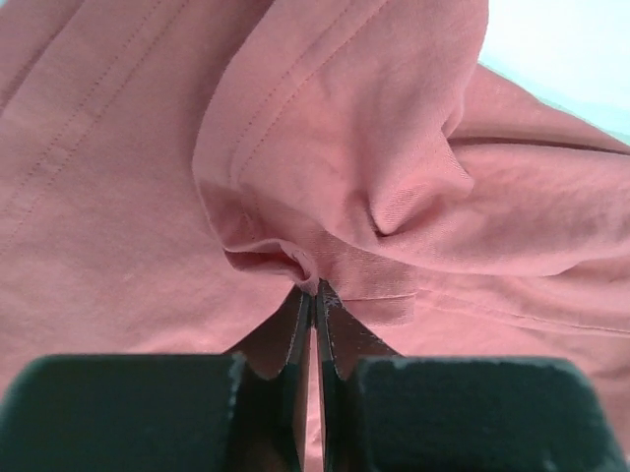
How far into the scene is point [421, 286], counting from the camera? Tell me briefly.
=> About 0.199 metres from the camera.
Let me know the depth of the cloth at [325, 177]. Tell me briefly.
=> It's roughly 0.152 metres from the lens.
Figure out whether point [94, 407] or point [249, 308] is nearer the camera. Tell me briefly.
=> Going with point [94, 407].
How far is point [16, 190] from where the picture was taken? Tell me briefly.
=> Close to 0.136 metres.
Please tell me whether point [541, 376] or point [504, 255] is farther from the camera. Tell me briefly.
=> I think point [504, 255].
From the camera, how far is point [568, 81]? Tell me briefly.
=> It's roughly 0.179 metres from the lens.
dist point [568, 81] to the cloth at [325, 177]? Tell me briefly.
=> I'd say 0.128 metres.
